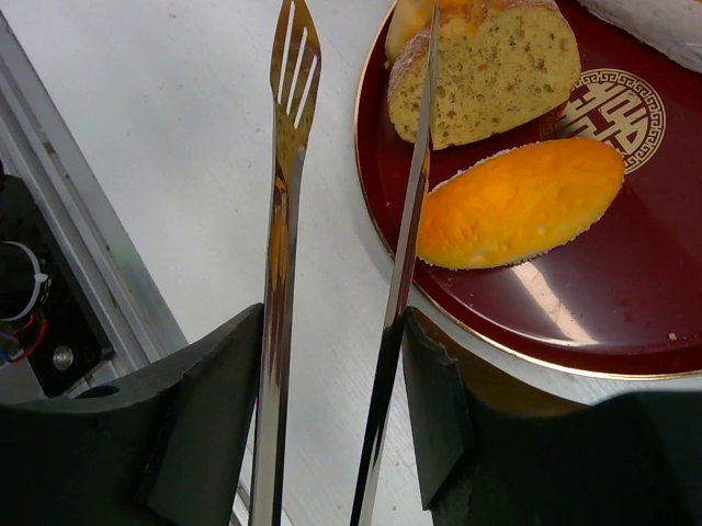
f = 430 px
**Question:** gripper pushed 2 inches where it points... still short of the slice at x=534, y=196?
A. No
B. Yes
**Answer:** B

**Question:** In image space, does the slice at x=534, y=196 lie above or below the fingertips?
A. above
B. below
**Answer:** A

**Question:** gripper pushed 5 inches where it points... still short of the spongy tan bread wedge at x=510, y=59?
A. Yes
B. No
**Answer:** A

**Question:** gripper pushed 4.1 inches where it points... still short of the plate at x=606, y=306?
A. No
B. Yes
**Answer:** A

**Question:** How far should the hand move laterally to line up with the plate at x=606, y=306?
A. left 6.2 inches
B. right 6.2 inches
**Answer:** B

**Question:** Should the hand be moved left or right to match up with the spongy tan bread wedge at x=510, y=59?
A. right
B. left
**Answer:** A

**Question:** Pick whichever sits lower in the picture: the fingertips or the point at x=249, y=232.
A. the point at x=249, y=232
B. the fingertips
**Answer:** B

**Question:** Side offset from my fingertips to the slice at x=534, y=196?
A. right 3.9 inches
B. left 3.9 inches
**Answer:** A

